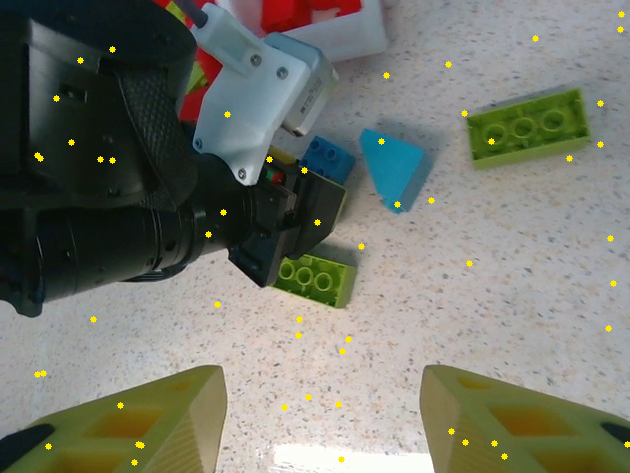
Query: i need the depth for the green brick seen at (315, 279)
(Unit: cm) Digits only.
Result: 27.9
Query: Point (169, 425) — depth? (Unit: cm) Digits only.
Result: 6.3
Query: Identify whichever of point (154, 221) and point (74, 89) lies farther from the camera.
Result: point (154, 221)
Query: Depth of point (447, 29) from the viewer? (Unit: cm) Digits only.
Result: 28.4
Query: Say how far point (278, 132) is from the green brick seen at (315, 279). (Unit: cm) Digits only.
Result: 14.1
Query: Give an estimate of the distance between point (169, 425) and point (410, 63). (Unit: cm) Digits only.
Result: 30.0
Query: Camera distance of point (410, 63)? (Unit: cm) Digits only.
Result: 29.3
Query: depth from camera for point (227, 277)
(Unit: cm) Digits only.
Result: 34.2
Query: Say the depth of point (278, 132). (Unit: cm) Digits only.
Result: 34.0
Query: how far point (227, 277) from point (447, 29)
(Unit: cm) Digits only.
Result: 26.5
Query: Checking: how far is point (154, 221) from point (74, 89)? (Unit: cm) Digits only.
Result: 7.0
